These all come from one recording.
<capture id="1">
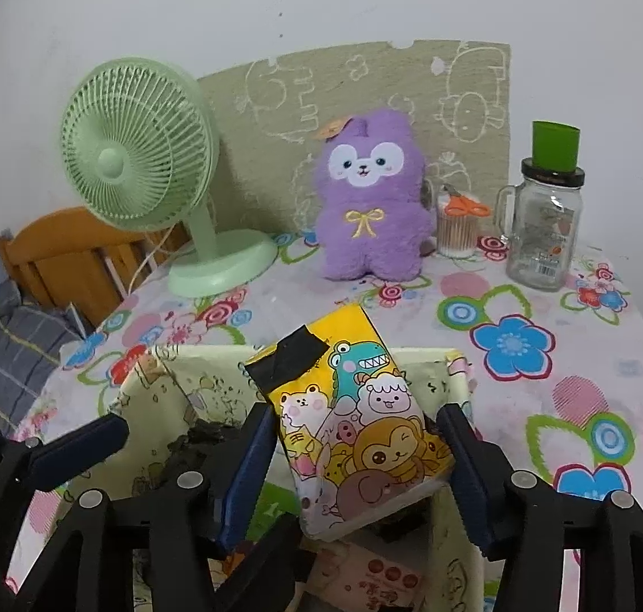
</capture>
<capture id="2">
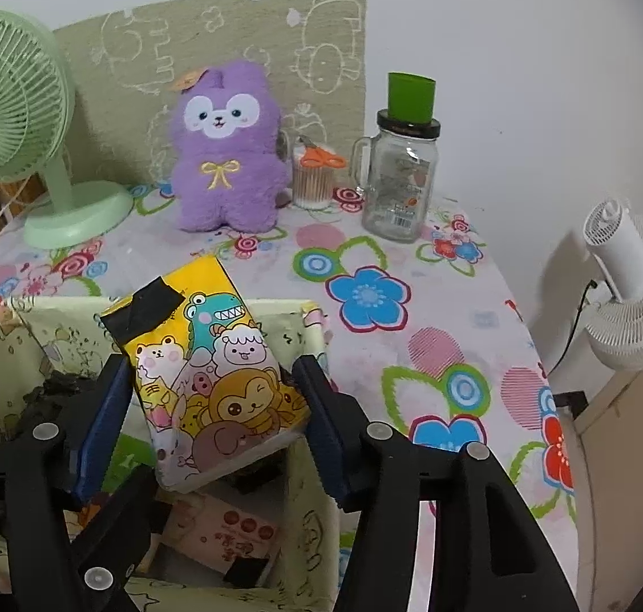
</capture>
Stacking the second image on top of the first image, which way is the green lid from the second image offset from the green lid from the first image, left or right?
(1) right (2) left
2
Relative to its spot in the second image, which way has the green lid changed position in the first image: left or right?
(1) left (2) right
2
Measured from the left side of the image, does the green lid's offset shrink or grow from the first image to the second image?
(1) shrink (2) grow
1
